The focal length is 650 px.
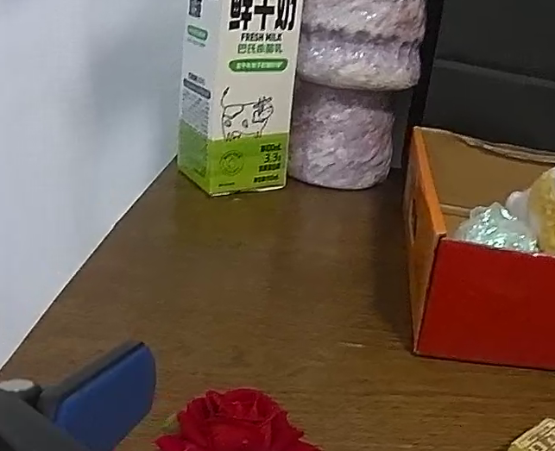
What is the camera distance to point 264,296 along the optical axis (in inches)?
14.87

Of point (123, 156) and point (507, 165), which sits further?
point (123, 156)

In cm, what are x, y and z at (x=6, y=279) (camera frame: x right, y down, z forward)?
(-35.2, 7.3, 78.1)

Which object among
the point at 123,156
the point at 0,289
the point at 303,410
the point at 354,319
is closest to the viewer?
the point at 303,410

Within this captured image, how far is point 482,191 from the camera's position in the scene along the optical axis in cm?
51.4

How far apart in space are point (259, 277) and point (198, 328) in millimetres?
70

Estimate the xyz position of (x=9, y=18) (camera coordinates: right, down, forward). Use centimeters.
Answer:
(-30.5, -22.4, 65.2)

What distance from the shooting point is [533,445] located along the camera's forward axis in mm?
252

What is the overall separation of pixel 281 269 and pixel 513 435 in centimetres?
18.5

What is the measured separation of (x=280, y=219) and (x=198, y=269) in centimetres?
10.3

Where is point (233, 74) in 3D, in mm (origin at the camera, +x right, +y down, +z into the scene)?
(-34, -113, 475)

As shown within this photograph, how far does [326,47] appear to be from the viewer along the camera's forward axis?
49.8cm

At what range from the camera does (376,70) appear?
1.641 ft

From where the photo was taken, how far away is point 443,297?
12.30 inches

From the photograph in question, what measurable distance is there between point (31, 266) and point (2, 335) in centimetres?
13.3

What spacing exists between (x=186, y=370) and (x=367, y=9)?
31.7 centimetres

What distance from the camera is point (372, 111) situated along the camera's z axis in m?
0.533

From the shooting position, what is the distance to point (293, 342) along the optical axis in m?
0.338

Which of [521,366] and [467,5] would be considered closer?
[521,366]

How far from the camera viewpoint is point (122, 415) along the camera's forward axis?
126mm

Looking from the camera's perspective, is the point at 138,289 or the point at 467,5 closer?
the point at 138,289

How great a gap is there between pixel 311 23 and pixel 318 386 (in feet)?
1.001

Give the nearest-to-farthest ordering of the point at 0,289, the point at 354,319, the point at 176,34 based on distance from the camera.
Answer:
1. the point at 354,319
2. the point at 176,34
3. the point at 0,289
